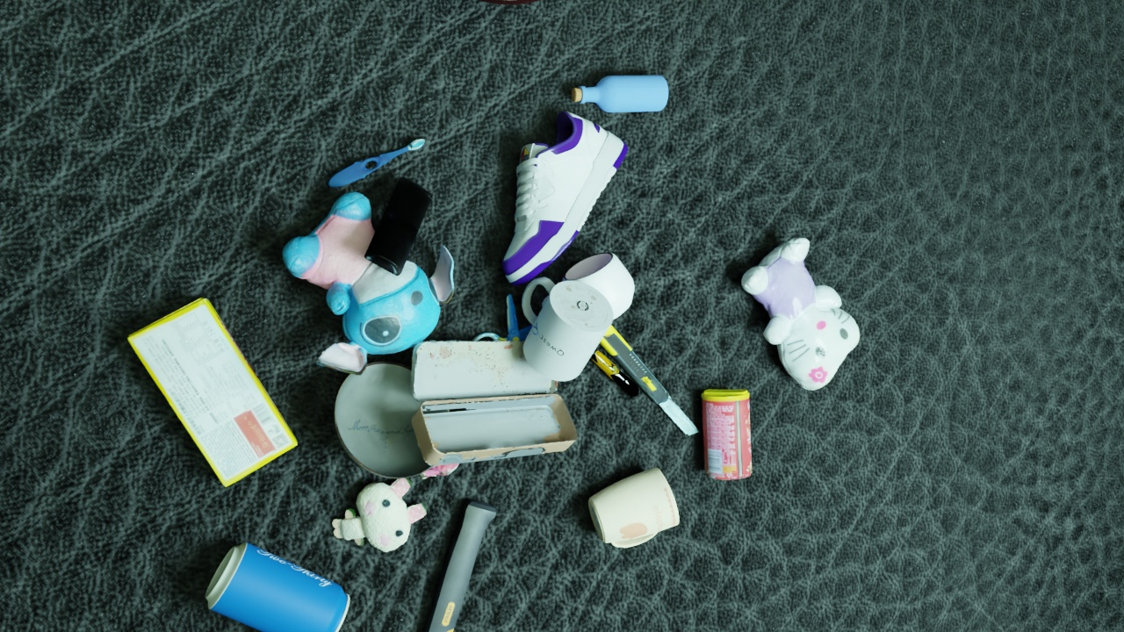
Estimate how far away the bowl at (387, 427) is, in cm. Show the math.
Endpoints: (382, 362), (382, 477)
Real size ≈ 13.8 cm
Size in the image = 477 − 362 = 115 px
Focal length ≈ 810 px
Distance from the camera = focal length × real size ÷ size in the image = 810 × 13.8 ÷ 115 = 97.2 cm
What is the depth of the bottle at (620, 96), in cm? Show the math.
Endpoints: (571, 96), (669, 93)
Real size ≈ 13.1 cm
Size in the image = √((669 − 571)² + (96 − 93)²) = 98 px
Distance from the camera = focal length × real size ÷ size in the image = 810 × 13.1 ÷ 98 = 108.3 cm
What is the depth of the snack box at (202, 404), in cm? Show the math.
Endpoints: (165, 316), (260, 468)
Real size ≈ 20.5 cm
Size in the image = √((260 − 165)² + (468 − 316)²) = 179 px
Distance from the camera = focal length × real size ÷ size in the image = 810 × 20.5 ÷ 179 = 92.8 cm
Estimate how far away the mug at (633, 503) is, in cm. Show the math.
Endpoints: (595, 528), (672, 492)
Real size ≈ 11.6 cm
Size in the image = √((672 − 595)² + (528 − 492)²) = 85 px
Distance from the camera = focal length × real size ÷ size in the image = 810 × 11.6 ÷ 85 = 110.5 cm
